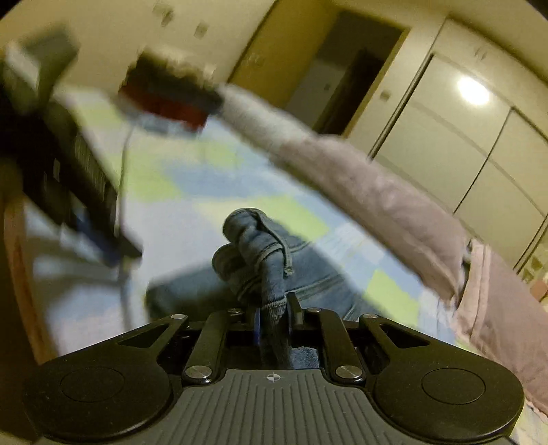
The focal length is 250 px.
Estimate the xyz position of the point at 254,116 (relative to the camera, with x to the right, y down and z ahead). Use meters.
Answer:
(-0.078, -0.487, 0.957)

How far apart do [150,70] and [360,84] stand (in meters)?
3.40

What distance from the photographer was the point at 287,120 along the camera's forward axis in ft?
3.34

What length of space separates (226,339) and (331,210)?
0.68 meters

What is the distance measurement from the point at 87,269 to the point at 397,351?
22.0 cm

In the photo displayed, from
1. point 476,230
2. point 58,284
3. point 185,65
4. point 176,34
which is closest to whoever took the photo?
point 58,284

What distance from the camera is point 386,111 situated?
1991 mm

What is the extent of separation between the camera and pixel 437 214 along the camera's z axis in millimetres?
730

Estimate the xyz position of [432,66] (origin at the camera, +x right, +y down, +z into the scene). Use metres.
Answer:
(1.492, -1.600, 1.651)

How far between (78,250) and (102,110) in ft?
1.56

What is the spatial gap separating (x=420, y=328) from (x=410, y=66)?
2447 millimetres

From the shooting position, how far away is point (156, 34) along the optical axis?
1176mm

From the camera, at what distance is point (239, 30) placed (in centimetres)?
160.0

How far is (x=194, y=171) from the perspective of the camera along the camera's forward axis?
459 mm

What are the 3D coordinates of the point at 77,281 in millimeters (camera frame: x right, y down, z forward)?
(-156, 36, 156)

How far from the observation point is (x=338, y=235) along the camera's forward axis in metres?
0.58

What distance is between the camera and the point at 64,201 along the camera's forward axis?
0.14m

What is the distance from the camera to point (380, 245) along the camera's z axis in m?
0.69

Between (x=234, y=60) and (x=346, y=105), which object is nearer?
(x=234, y=60)

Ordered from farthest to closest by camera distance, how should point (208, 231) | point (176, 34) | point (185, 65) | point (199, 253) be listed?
point (176, 34) > point (185, 65) > point (208, 231) > point (199, 253)

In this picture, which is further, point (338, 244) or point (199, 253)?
point (338, 244)

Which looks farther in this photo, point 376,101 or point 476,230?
point 376,101

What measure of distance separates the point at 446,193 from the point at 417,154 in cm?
42.8
